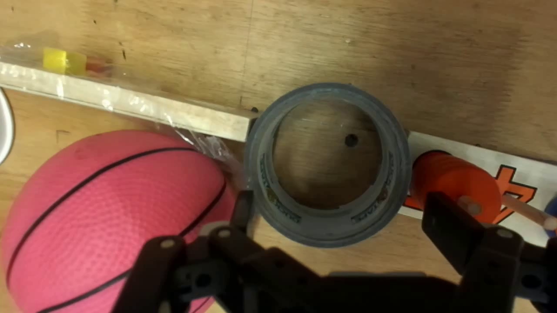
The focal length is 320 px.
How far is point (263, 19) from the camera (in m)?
0.21
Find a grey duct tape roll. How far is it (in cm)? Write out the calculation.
Pixel: (327, 228)
Endpoints: (311, 84), (344, 245)
Span in pixels = √((344 − 311)² + (245 − 84)²) = 164 px
Real span ≈ 9.0 cm
Distance from the camera = focal length × real span ÷ span in pixels = 320 × 9.0 ÷ 164 = 17.6 cm
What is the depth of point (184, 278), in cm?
10.8
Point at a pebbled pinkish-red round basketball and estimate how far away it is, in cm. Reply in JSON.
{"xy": [128, 188], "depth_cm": 13.9}
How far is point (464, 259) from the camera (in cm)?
12.8
